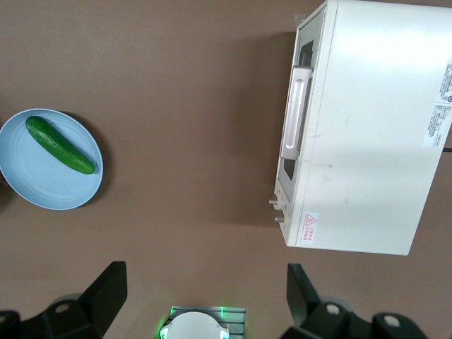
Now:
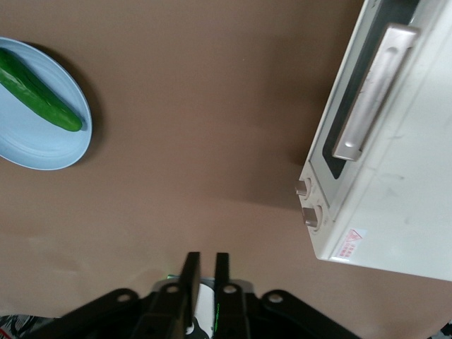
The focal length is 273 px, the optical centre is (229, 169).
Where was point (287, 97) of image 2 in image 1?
[254, 131]
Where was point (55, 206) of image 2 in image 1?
[69, 246]
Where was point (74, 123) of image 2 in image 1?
[89, 167]
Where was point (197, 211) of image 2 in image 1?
[193, 237]
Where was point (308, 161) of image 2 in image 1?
[277, 179]
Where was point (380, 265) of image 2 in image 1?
[339, 246]
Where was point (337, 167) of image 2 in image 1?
[291, 172]
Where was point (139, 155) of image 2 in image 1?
[141, 190]
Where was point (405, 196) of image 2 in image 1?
[337, 180]
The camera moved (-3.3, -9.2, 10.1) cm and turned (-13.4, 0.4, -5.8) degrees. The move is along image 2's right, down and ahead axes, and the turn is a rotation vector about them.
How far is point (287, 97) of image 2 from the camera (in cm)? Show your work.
Same point in image 1: (254, 131)
Lens distortion: small
With the camera's turn undone = (254, 131) rotated by (13.4, -0.4, 5.8) degrees = (261, 65)
Parallax in y = 65 - 97 = -32 px
Pixels from centre = 65 - 169 = -104 px
Depth = (focal length * move down - pixels from centre * move ahead) / parallax = (273 * (-9.2) - (-104) * 10.1) / (-32) = (-2511.6 - (-1050.4)) / (-32) = -1461.2 / (-32) = 45.7 cm
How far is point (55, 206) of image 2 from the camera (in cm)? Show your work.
Same point in image 1: (69, 246)
Lens distortion: small
With the camera's turn undone = (69, 246) rotated by (13.4, -0.4, 5.8) degrees = (68, 164)
Parallax in y = 164 - 206 = -42 px
Pixels from centre = 164 - 169 = -5 px
Depth = (focal length * move down - pixels from centre * move ahead) / parallax = (273 * (-9.2) - (-5) * 10.1) / (-42) = (-2511.6 - (-50.5)) / (-42) = -2461.1 / (-42) = 58.6 cm
